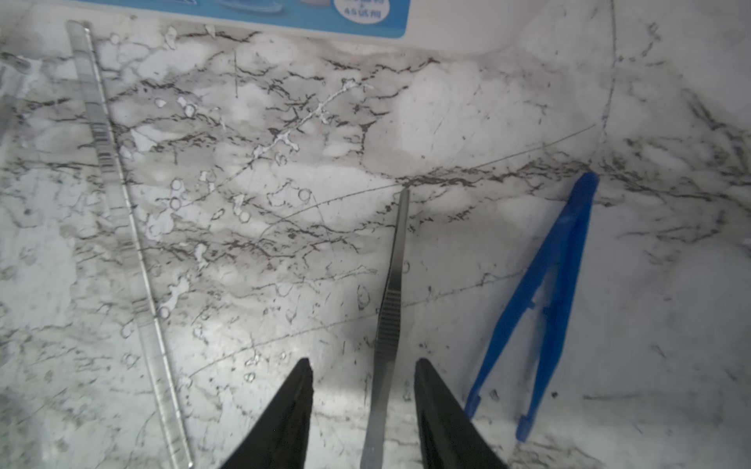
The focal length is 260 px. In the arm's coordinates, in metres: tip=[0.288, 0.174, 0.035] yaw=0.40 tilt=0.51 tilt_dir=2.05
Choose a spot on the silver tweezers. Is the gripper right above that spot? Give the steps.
Silver tweezers: pixel (389, 316)
Where the gripper would land: (363, 347)
Error right in the picture ≈ 0.011 m
Error up in the picture ≈ 0.013 m
Picture right, in the arm's axes = (cos(yaw), sin(yaw)) = (cos(0.40), sin(0.40)) = (0.921, 0.389)
Picture up, in the arm's axes = (-sin(yaw), cos(yaw)) = (-0.389, 0.921)
Move = error right × picture right + error up × picture up = 0.011 × (0.921, 0.389) + 0.013 × (-0.389, 0.921) = (0.005, 0.016) m
Target = tip + move = (0.288, 0.174) + (0.005, 0.016) = (0.293, 0.190) m
Length of the move = √(0.005² + 0.016²) = 0.017 m
Lined up (within 0.02 m)? 0.017 < 0.02, so yes
